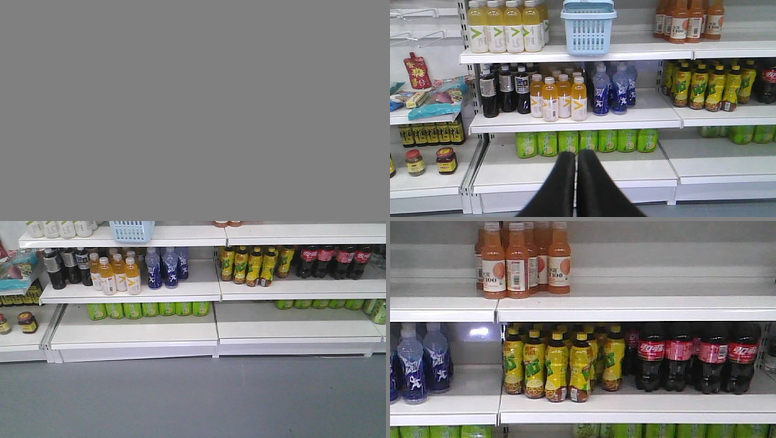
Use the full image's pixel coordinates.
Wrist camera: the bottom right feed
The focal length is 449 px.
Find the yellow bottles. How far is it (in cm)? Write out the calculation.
Location: (559, 365)
Edges: (556, 402), (557, 331)
Apparent span = √((557 - 556)² + (402 - 331)²) = 71 px
True span ≈ 20.9 cm
Distance from the camera = focal length · true span / apparent span = 449 · 20.9 / 71 = 132.2 cm
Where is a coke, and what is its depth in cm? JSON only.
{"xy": [712, 354], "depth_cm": 132.4}
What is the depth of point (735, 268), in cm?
145.9
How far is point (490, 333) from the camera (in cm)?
154.3
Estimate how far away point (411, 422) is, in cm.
126.2
